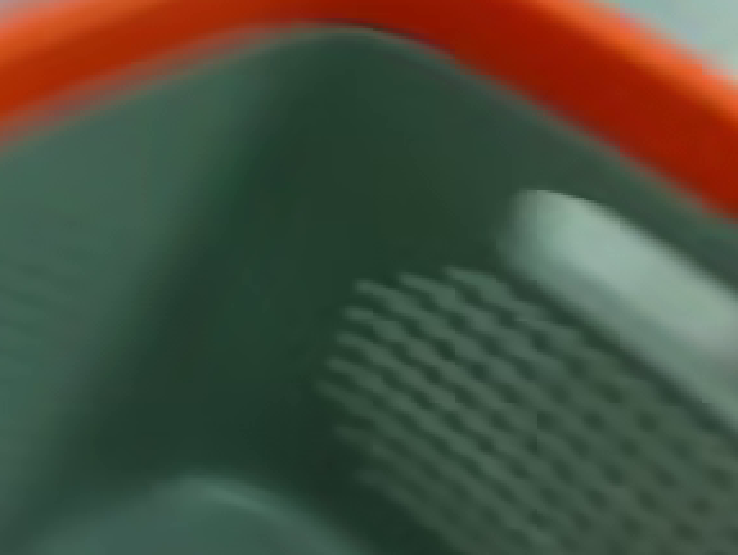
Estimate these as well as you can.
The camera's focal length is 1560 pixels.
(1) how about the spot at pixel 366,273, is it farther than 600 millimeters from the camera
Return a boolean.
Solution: false
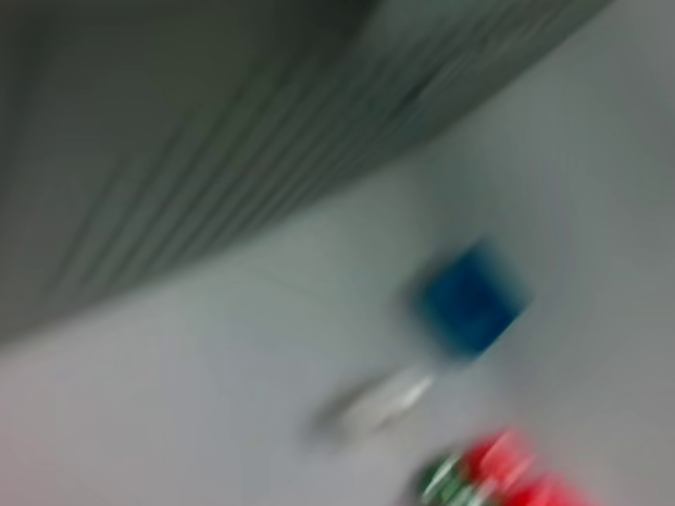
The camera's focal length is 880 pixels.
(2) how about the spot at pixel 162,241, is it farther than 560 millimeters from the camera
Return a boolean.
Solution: false
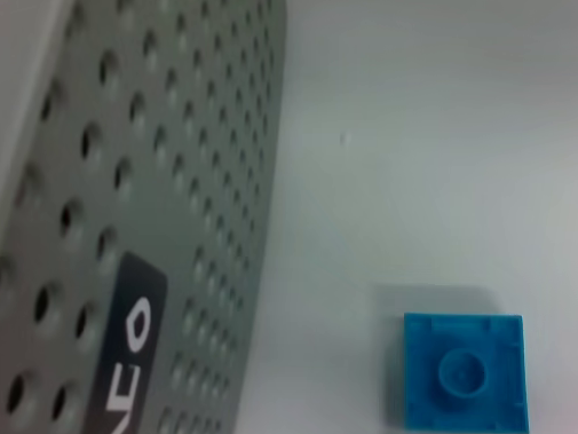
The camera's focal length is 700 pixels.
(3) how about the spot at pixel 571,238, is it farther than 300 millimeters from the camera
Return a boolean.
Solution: false
